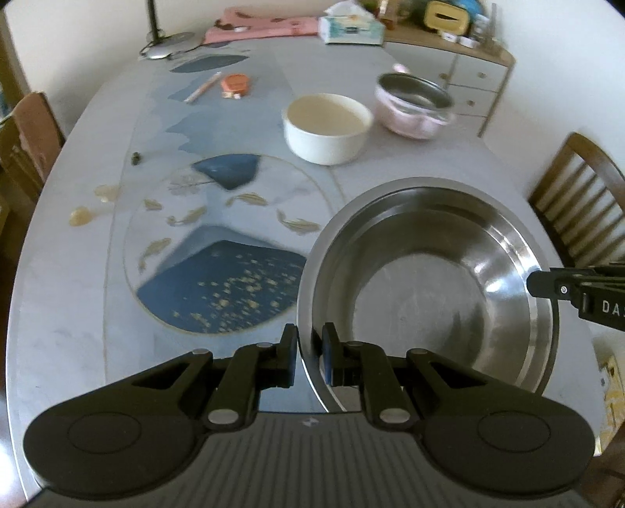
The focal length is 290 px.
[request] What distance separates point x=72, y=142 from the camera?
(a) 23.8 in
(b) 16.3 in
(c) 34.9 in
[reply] b
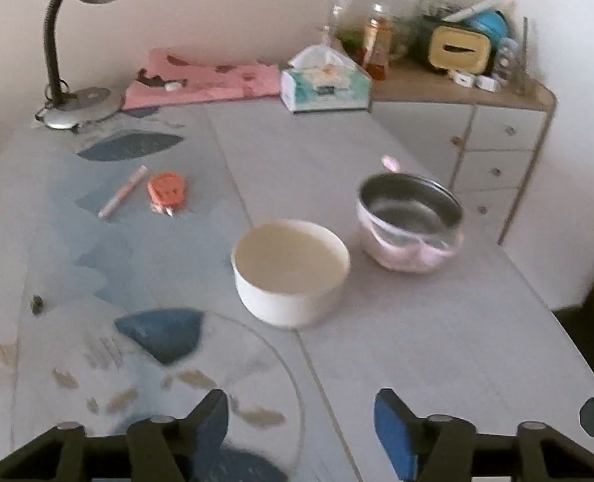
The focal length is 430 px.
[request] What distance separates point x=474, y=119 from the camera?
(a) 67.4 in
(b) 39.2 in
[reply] b
